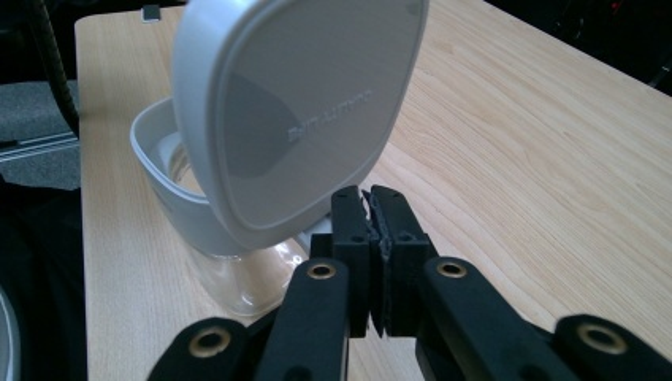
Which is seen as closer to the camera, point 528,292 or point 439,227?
point 528,292

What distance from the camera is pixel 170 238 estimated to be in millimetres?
231

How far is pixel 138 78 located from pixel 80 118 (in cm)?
7.3

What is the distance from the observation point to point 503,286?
0.220m

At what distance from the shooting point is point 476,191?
0.275 m

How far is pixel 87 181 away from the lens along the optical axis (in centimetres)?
26.0

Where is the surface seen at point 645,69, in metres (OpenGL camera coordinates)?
(1.278, 0.502, -1.405)

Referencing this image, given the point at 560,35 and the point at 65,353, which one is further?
the point at 560,35

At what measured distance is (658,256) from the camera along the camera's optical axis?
242 mm

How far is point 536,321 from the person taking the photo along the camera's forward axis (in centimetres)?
20.6

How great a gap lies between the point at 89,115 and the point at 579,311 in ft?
1.358

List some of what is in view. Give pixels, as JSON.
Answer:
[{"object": "jar", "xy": [154, 156]}]

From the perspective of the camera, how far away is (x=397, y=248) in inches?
3.04

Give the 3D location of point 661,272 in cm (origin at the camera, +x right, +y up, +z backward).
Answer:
(22.3, -5.5, -23.3)

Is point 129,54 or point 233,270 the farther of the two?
point 129,54

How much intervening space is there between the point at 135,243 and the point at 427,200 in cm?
20.9

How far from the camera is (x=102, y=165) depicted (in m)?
0.271

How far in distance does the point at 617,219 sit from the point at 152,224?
34.5 centimetres
